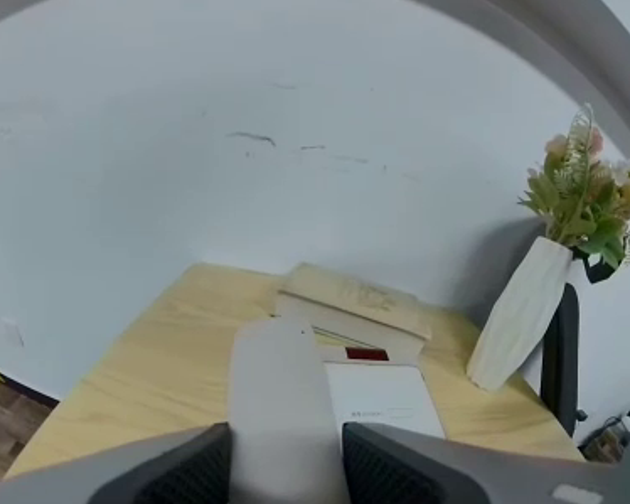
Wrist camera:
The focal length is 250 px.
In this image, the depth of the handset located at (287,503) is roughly 6.5 centimeters.
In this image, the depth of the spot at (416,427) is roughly 15.3 centimeters.
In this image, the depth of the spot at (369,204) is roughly 49.1 centimeters.
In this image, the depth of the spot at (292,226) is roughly 49.3 centimeters.
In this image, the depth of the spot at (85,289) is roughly 48.8 centimeters.
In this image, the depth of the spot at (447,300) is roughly 54.9 centimeters.
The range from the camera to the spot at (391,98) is 44.5 centimeters.
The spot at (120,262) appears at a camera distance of 48.2 centimeters.
